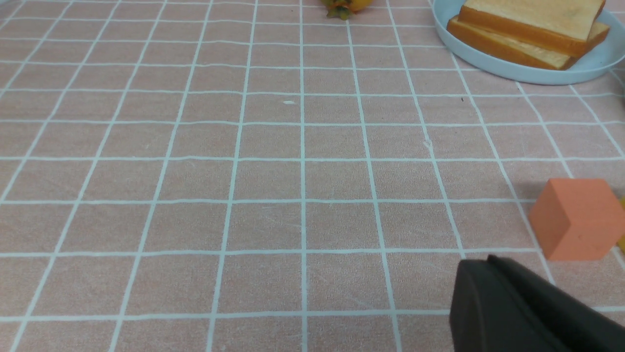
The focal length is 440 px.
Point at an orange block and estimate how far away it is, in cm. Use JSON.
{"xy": [576, 220], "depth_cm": 24.5}
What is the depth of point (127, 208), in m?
0.280
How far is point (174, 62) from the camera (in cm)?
39.3
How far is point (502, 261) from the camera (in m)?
0.110
